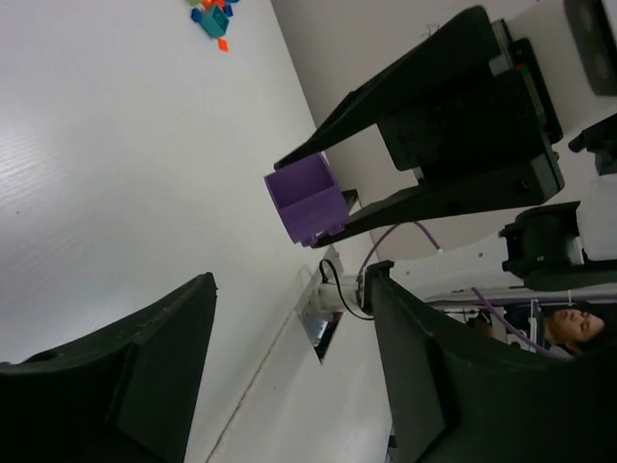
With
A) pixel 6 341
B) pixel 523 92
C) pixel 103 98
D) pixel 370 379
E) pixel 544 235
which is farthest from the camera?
pixel 370 379

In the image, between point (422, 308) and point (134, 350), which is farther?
point (422, 308)

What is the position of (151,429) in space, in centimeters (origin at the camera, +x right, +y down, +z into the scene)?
(-3.7, 4.6, 9.0)

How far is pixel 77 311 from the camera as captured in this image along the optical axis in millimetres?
339

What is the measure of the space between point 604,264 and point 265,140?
488 millimetres

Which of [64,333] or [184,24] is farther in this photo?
[184,24]

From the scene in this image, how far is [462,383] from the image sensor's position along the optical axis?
2.45 inches

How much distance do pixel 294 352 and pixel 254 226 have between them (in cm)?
21.4

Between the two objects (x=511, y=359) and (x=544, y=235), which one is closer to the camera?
(x=511, y=359)

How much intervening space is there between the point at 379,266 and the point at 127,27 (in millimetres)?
479

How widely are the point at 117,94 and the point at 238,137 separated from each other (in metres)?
0.197

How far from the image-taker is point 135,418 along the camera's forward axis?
83 millimetres

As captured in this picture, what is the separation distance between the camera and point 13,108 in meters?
0.317

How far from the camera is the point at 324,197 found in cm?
18.4

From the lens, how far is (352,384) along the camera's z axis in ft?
2.617

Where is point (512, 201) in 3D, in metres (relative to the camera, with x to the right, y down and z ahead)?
(0.095, -0.014, 0.181)

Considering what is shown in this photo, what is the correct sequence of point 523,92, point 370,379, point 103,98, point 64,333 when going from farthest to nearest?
1. point 370,379
2. point 103,98
3. point 64,333
4. point 523,92

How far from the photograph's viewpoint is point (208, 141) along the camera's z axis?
518 millimetres

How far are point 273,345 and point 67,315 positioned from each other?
0.310m

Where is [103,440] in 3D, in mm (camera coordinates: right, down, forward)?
(-37, 38, 70)

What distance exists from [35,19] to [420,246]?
2.764ft

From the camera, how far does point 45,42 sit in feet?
1.140

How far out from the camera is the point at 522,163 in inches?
6.69
